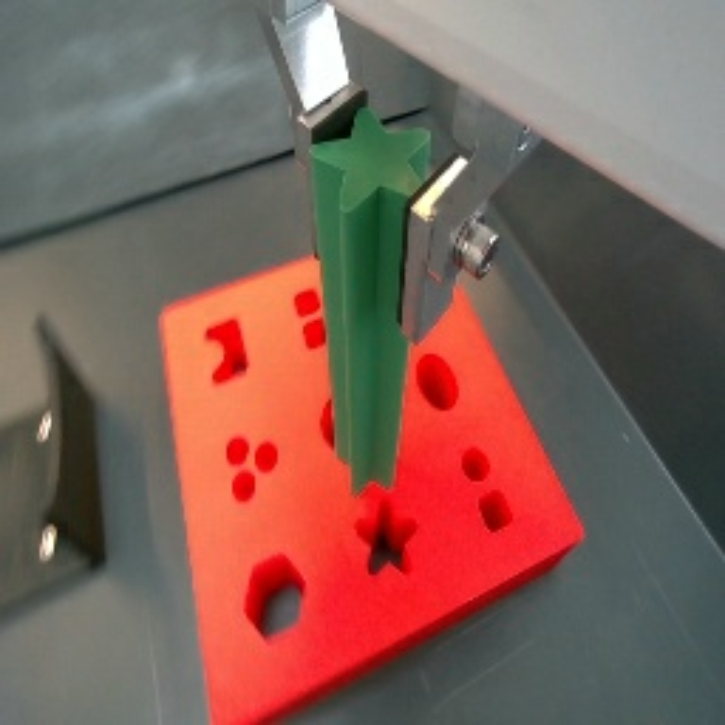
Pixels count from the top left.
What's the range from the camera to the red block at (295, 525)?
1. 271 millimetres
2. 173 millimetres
1

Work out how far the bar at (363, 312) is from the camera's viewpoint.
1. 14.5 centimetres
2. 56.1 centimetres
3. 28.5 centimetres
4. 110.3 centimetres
1

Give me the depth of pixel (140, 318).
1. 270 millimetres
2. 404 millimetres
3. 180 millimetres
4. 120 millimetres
2

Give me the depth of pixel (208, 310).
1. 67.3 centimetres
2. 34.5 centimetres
2

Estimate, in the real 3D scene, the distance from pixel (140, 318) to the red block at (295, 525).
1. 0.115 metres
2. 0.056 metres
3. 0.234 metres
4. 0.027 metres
3

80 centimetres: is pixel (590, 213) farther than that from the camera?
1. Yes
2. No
2

